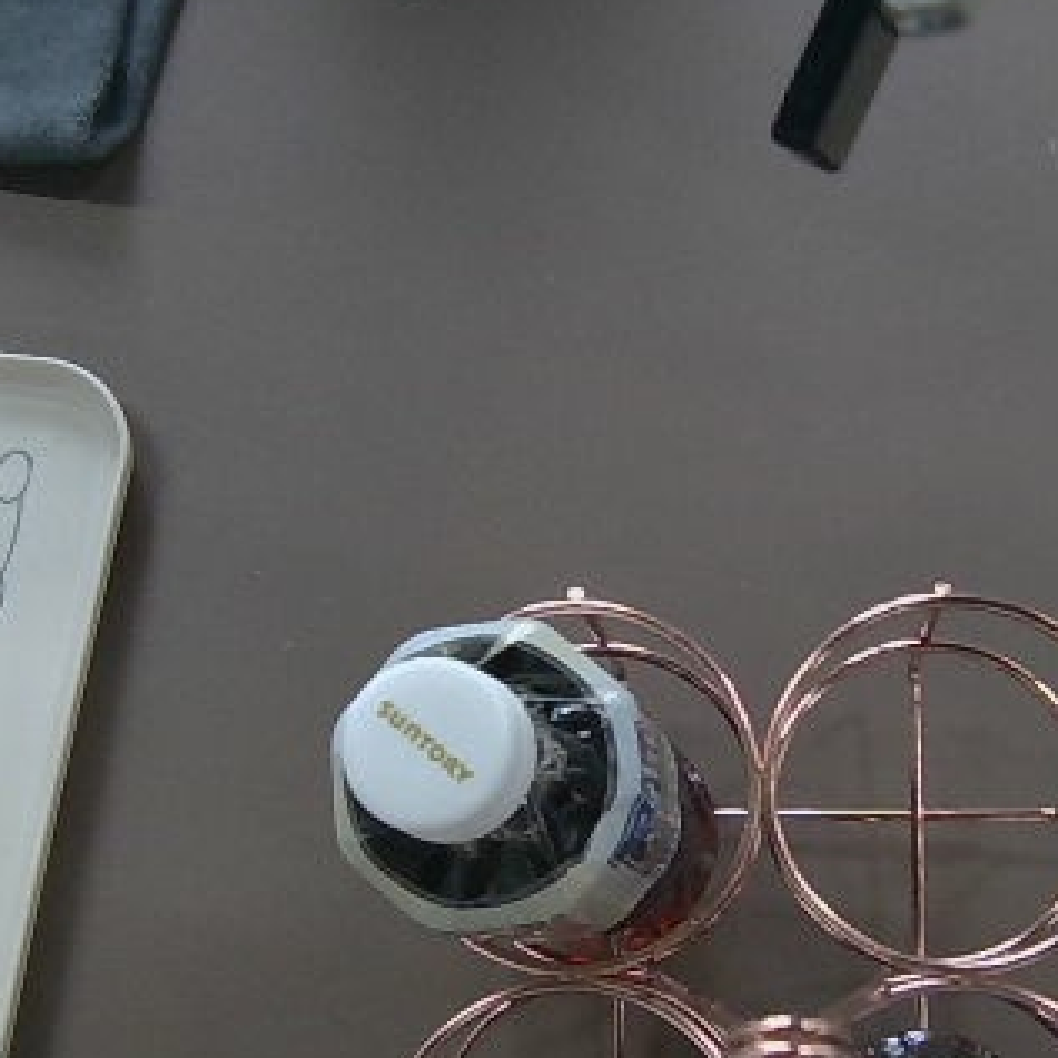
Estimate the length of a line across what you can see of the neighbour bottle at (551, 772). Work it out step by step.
Physical size ≈ 5.8 cm
Edges: (411, 913), (629, 695)
Apparent size = √((629 − 411)² + (913 − 695)²) = 308 px
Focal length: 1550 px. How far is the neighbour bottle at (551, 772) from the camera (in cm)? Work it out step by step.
Depth = focal length × physical size / apparent size = 1550 × 5.8 / 308 = 29.2 cm
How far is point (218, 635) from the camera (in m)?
0.497
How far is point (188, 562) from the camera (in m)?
0.503
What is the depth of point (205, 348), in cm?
52.2
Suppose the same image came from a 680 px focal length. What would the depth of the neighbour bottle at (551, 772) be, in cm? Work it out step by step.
Depth = focal length × physical size / apparent size = 680 × 5.8 / 308 = 12.8 cm
